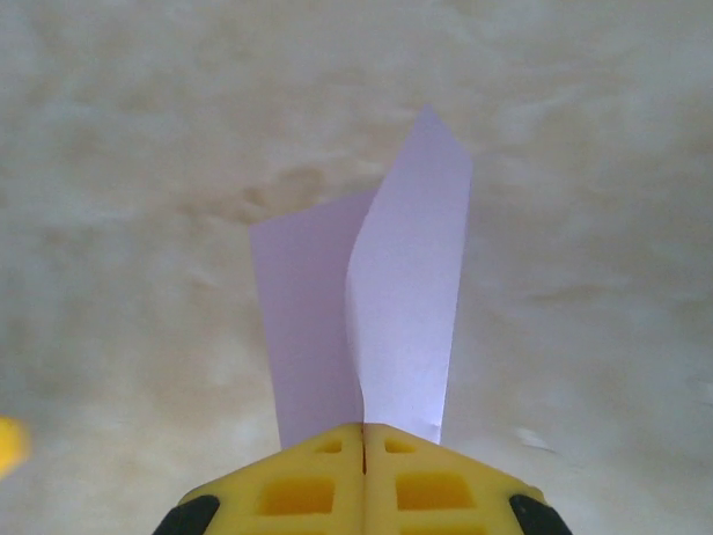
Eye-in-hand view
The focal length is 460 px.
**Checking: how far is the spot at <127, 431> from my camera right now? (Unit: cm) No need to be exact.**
21cm.

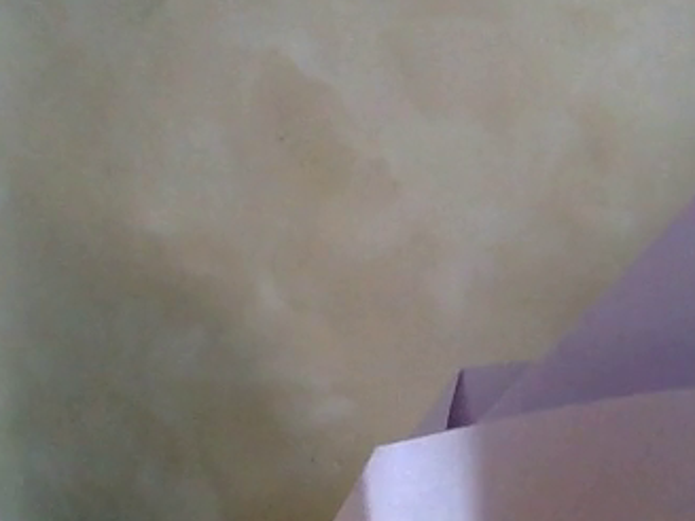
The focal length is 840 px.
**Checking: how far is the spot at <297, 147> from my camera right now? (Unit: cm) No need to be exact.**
13cm.

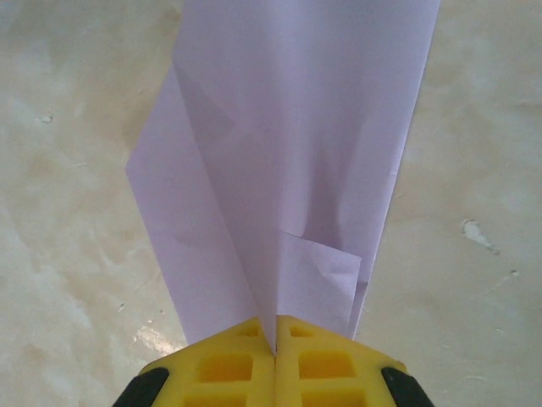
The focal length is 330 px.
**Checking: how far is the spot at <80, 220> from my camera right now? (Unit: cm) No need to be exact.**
14cm.

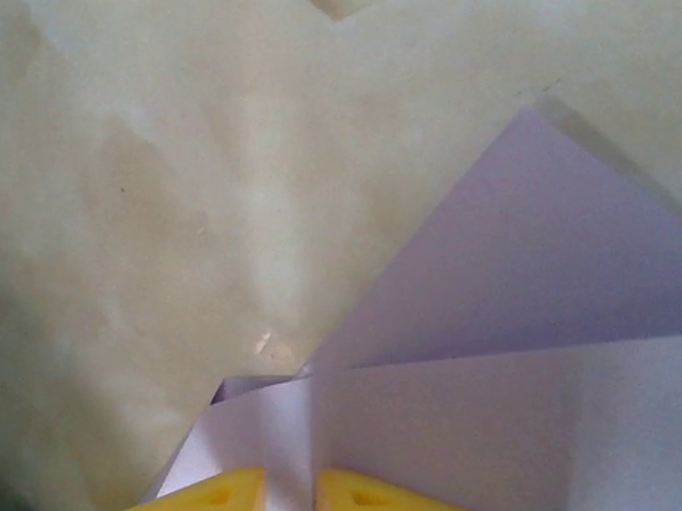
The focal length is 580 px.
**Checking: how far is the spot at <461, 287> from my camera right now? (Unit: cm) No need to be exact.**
8cm.

